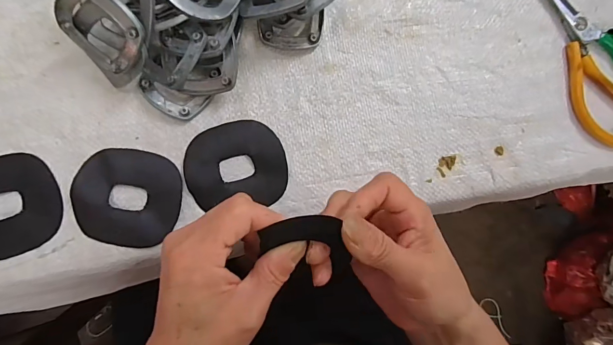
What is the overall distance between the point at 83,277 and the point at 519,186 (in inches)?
15.19

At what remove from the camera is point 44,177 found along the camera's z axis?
29.5cm

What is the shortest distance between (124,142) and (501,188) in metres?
0.330

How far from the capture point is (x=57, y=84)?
0.305 m

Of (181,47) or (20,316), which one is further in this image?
(20,316)

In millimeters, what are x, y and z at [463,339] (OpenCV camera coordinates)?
(104, 111, 249)

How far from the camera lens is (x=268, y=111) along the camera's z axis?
1.054ft

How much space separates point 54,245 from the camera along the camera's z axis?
0.961ft

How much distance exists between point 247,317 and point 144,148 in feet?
0.571

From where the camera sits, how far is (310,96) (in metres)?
0.326

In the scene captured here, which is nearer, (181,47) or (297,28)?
(181,47)

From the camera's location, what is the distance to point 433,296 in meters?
0.219

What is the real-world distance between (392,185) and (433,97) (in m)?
0.148

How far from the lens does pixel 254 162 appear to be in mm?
314

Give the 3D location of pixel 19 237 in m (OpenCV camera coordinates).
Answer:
(-0.221, 0.050, 0.289)

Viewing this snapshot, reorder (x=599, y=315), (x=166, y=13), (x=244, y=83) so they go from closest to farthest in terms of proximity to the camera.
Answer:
(x=166, y=13), (x=244, y=83), (x=599, y=315)

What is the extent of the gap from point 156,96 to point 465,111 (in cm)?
26.8

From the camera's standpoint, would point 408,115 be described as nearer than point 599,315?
Yes

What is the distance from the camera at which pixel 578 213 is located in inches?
42.84

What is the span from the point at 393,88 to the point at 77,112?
267 millimetres

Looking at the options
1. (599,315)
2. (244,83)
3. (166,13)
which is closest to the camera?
(166,13)

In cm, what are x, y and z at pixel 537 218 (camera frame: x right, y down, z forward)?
(65.5, 13.1, 106.6)

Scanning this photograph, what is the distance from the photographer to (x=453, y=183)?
334mm
